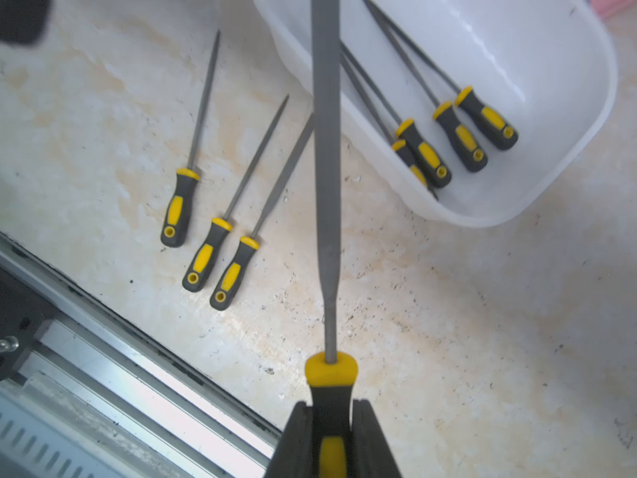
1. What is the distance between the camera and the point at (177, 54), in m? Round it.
About 0.24 meters
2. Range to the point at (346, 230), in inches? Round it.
About 9 inches
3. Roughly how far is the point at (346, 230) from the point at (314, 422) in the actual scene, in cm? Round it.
About 17 centimeters
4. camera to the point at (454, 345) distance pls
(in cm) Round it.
About 23 centimeters
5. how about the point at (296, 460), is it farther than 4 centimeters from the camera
Yes
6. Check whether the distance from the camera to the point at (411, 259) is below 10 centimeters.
No
